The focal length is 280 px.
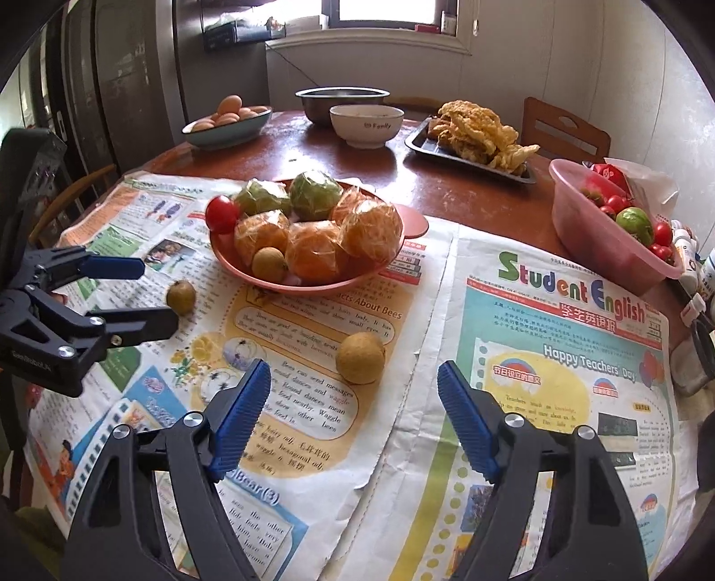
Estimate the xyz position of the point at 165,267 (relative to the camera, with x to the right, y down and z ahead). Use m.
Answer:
(-0.166, -0.024, 0.198)

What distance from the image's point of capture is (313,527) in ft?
0.297

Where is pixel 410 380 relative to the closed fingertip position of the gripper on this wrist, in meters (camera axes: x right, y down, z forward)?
(0.030, 0.010, 0.015)

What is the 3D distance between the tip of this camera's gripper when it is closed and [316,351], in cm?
3.4

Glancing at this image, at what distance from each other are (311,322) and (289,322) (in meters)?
0.013

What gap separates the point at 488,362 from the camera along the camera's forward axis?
150 mm

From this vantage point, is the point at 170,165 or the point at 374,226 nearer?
the point at 374,226

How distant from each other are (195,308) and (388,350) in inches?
5.32

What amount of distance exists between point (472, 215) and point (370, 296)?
16.0 cm

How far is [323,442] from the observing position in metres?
0.120

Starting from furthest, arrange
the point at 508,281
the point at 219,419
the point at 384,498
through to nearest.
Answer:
the point at 508,281, the point at 384,498, the point at 219,419

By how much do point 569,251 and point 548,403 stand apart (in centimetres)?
18.5

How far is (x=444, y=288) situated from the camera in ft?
0.613

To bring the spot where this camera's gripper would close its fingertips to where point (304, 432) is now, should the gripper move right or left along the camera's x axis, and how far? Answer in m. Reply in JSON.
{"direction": "left", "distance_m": 0.026}

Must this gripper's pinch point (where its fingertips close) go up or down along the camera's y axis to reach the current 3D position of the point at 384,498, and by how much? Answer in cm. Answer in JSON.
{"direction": "down", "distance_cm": 5.9}

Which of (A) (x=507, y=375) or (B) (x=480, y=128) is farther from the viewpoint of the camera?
(B) (x=480, y=128)

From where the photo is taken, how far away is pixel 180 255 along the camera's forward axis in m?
0.208

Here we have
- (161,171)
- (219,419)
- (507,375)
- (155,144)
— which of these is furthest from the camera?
(155,144)

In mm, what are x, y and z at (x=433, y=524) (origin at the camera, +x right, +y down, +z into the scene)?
(37, 108, 92)

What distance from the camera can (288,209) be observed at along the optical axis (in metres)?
0.208

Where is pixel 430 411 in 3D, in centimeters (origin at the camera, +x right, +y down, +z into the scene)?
(4.0, 6.1, 13.1)

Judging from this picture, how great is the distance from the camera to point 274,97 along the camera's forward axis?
1.026 metres

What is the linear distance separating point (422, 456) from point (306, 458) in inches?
2.24

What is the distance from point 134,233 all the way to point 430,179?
0.367 metres

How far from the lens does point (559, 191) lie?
21.5 cm

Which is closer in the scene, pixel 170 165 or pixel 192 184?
pixel 192 184

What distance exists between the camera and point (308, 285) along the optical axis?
0.169 meters
